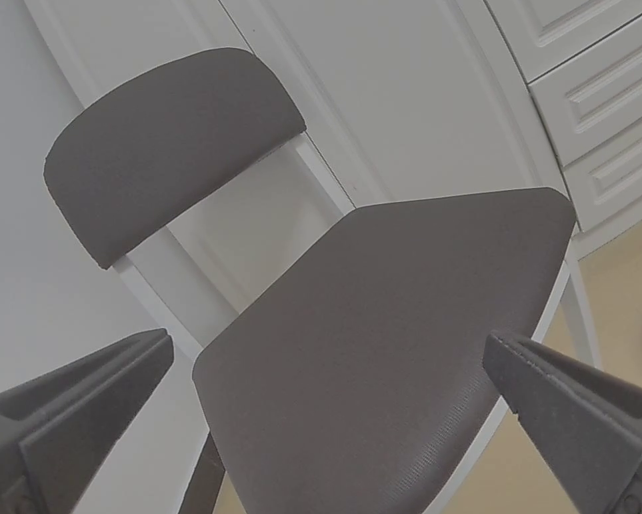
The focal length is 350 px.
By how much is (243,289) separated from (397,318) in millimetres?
565

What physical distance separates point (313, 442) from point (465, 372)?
12.0 centimetres

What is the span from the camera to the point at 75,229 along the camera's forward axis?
0.397m

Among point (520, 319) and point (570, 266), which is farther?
point (570, 266)

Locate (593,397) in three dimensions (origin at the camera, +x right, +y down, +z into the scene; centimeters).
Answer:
(5.2, 3.1, 5.7)

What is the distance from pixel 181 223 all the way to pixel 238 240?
0.444 feet

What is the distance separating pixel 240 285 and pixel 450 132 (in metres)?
0.565

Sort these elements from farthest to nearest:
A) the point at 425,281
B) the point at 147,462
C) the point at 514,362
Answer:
the point at 147,462, the point at 425,281, the point at 514,362

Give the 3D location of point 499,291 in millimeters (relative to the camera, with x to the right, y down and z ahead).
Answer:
(139, 32, 259)

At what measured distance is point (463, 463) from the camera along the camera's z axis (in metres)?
0.238

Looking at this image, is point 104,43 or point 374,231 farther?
point 104,43

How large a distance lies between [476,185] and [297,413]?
534 millimetres

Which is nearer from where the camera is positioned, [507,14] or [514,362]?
[514,362]

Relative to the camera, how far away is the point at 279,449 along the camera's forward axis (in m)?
0.265

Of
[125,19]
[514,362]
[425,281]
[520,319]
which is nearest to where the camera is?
[514,362]

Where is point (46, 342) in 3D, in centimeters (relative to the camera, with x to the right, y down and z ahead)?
(-54.9, 20.3, 60.2)

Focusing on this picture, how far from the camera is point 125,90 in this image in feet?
1.353

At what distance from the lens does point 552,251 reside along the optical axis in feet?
0.849

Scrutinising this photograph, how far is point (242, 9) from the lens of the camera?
1.606 feet

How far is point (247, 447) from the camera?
283 millimetres

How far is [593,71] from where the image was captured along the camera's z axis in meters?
0.465

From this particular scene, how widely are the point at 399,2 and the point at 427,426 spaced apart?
58.4 centimetres

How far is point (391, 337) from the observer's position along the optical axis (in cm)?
29.5
